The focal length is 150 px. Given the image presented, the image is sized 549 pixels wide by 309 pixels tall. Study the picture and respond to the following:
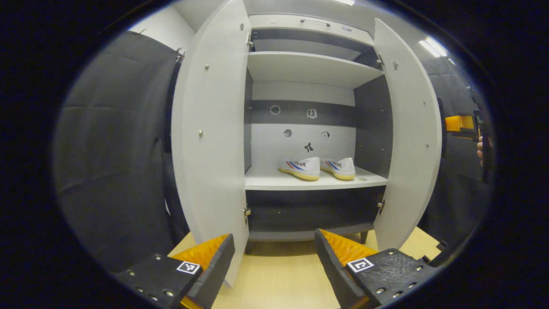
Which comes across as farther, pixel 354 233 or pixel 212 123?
pixel 354 233

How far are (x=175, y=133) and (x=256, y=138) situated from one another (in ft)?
1.916

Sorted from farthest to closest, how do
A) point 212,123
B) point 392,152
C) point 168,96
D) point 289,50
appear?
point 168,96, point 289,50, point 392,152, point 212,123

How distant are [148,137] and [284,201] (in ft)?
3.098

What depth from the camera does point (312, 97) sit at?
26.40 inches

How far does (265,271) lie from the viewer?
37.0 centimetres

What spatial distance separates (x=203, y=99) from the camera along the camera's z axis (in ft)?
0.520

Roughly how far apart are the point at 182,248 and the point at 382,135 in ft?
3.297

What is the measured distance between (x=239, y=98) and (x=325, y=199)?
0.650 meters

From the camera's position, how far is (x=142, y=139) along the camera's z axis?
64.5 cm

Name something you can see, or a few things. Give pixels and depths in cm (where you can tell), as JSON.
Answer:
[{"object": "pale wooden floor", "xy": [277, 288]}, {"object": "shoe cabinet", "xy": [310, 68], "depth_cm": 47.8}]

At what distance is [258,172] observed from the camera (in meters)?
0.564

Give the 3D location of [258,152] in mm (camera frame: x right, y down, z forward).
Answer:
(-78, -12, 715)

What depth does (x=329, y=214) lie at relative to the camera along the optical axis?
22.69 inches

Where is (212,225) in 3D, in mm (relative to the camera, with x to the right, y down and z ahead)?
(-93, 122, 186)

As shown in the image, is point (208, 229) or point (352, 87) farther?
point (352, 87)

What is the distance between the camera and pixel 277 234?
1.535 feet

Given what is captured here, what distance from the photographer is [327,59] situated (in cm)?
38.1
